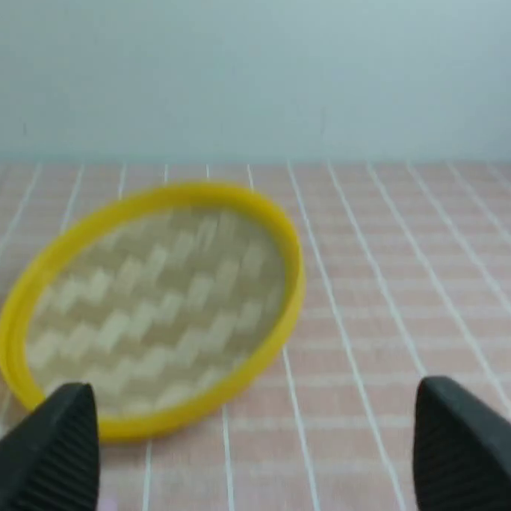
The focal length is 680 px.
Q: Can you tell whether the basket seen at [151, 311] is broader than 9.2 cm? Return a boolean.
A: true
